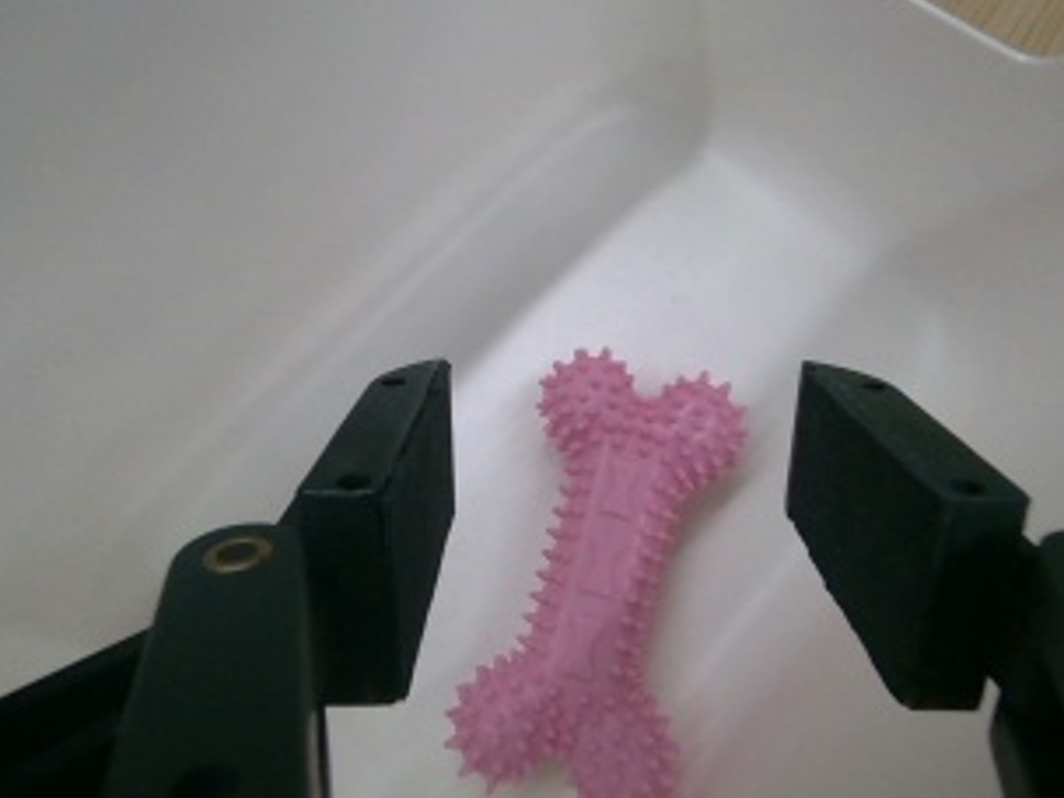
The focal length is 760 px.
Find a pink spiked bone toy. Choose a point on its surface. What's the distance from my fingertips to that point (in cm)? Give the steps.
Where the fingertips would meet: pixel (614, 429), depth ≈ 11.4 cm
Pink spiked bone toy: pixel (558, 701), depth ≈ 18.7 cm
Ahead = object depth - fingertip depth = 18.7 - 11.4 = 7.3 cm
Right of the fingertips ≈ -0.8 cm
Down from the fingertips ≈ 7.2 cm
Total distance = √(ahead² + right² + down²) = √(7.3² + (-0.8)² + 7.2²) = 10.3 cm
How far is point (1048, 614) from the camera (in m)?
0.064
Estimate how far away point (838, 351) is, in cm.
24.4
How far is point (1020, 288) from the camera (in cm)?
20.7
